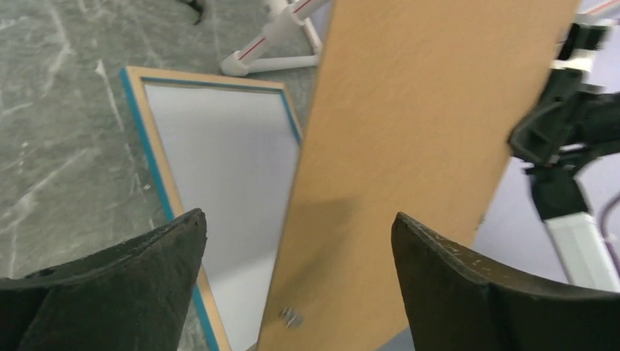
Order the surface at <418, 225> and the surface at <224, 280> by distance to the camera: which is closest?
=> The surface at <418, 225>.
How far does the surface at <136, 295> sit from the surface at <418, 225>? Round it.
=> ~0.10 m.
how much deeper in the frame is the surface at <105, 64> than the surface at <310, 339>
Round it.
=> ~0.22 m.
